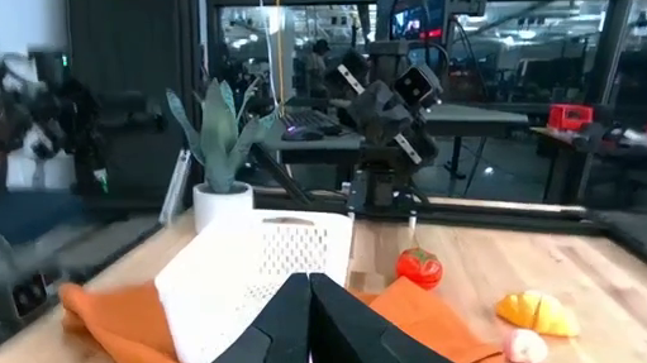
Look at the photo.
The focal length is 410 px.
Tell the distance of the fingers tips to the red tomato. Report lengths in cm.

40.2 centimetres

